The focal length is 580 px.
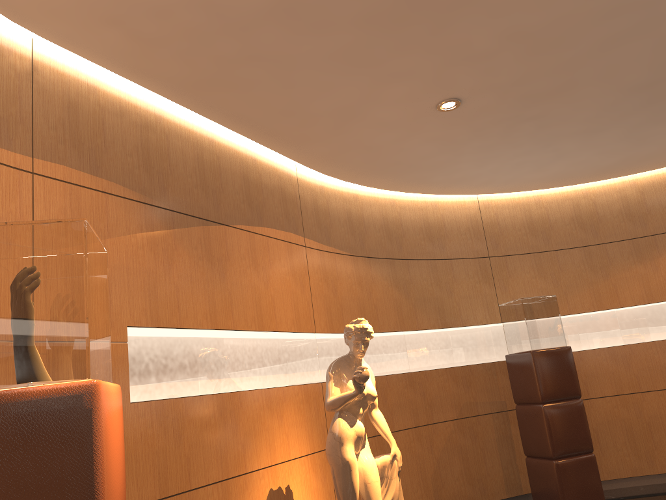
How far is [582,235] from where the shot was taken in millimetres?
6645

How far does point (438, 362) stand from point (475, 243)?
1458mm

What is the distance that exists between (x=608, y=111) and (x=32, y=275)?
14.9 feet

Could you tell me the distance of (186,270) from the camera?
3637 millimetres

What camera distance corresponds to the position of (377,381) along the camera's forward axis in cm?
534

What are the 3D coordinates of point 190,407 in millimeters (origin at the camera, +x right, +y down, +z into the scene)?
(-838, 927, 3403)

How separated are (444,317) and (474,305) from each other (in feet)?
1.40

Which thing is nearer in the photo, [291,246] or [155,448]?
[155,448]

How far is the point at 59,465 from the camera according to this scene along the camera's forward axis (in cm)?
158

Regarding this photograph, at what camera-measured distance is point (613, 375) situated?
6274 millimetres

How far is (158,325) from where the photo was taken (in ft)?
10.9

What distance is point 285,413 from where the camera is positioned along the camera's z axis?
13.8ft

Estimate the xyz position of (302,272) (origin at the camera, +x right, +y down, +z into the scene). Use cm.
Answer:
(-25, 19, 484)

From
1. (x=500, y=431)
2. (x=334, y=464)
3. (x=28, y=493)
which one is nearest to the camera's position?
(x=28, y=493)

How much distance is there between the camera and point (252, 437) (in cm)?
381

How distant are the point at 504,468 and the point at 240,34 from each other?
4918 millimetres

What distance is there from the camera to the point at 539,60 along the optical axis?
3827mm

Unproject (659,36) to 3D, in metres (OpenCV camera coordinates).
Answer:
(2.11, -1.37, 3.72)

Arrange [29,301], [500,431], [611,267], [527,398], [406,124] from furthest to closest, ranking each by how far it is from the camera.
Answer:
[611,267], [500,431], [527,398], [406,124], [29,301]

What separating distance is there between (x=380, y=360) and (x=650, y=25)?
11.2 ft

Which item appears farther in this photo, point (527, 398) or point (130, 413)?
point (527, 398)

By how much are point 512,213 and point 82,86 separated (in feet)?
16.2

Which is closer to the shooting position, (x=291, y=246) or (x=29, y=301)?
(x=29, y=301)
